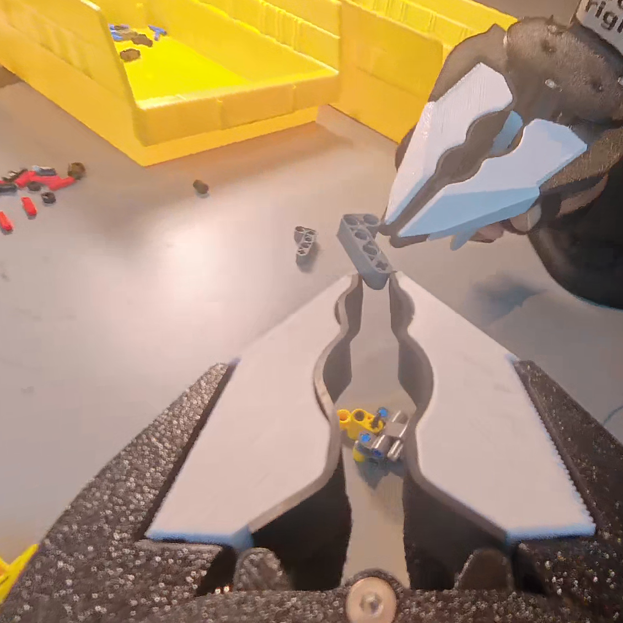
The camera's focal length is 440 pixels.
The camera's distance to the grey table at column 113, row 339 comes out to 0.243 m.
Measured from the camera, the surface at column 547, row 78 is 0.191 m away.
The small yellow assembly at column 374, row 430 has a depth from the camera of 0.199 m.
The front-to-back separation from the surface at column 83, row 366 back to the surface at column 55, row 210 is 0.082 m.
